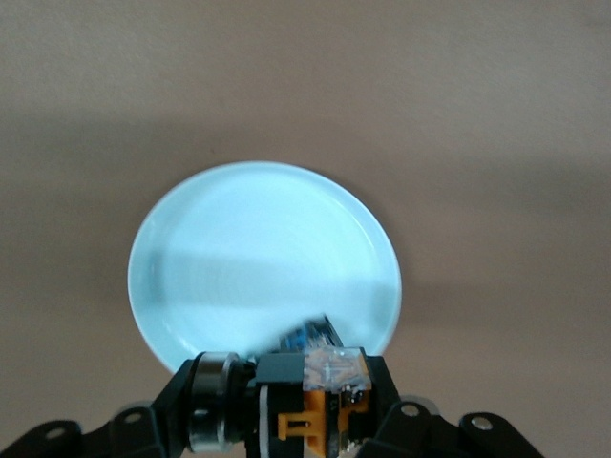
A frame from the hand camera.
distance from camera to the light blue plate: 10.2 in
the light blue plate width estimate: 7.0 in
